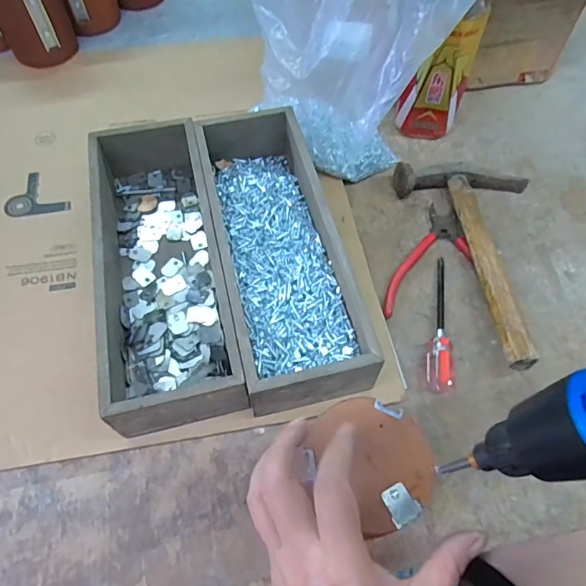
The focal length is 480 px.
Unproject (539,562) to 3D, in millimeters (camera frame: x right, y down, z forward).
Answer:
(234, 257, 459)

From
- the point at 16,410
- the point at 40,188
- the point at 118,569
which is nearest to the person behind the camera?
the point at 118,569

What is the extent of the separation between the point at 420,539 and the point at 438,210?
312 mm

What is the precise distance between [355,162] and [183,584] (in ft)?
1.334

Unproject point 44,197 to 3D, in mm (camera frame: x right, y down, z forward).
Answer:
(-259, -100, 502)

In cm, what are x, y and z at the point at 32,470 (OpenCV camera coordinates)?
(-20.4, 13.9, 37.6)

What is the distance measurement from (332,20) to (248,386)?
0.320 m

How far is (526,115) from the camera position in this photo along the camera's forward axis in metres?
0.585

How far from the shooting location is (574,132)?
572mm

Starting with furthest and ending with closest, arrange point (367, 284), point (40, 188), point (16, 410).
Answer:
point (40, 188), point (367, 284), point (16, 410)

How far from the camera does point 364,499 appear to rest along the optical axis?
278 mm

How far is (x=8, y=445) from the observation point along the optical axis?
37.1cm

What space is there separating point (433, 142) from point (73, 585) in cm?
54.1

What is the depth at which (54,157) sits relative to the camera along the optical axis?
0.529 metres

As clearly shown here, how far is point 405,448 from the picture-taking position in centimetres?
29.3

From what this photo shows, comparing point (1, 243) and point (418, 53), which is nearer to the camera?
point (418, 53)

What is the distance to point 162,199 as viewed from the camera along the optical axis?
0.490 metres

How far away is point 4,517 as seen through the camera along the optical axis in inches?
14.20

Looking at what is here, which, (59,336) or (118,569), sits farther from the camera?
(59,336)

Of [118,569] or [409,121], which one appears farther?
[409,121]

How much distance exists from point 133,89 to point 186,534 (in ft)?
1.617

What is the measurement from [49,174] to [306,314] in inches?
13.06

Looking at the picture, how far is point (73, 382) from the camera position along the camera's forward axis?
39.5cm
